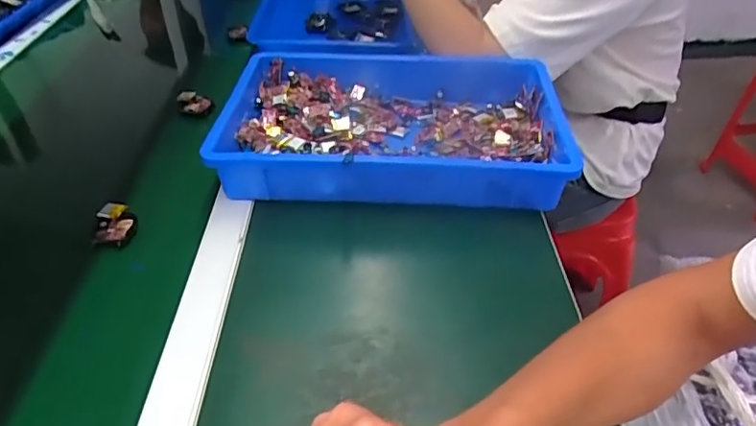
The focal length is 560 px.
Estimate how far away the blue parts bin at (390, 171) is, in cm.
65.3
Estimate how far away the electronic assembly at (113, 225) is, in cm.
55.4
